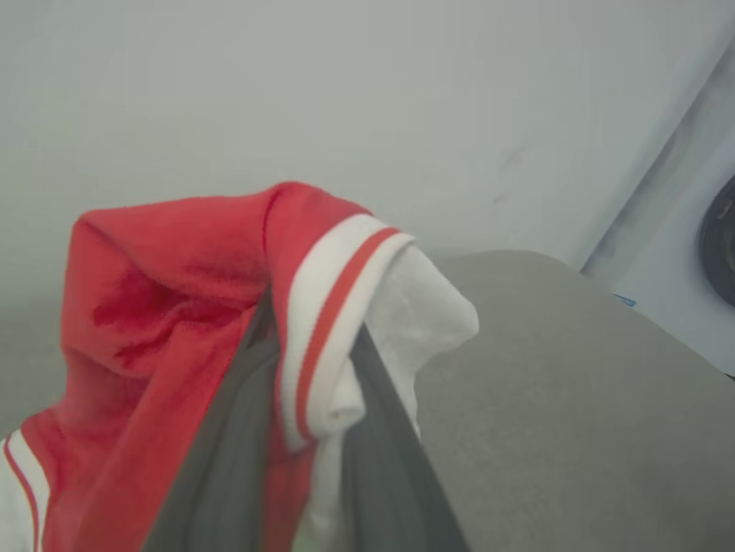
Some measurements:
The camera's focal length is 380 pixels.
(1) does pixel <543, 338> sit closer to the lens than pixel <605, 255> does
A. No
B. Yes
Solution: B
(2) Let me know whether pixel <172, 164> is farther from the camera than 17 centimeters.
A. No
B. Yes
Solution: B
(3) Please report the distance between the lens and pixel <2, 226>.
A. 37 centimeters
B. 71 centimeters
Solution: A
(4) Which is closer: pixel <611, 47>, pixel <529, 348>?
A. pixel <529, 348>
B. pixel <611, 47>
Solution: A
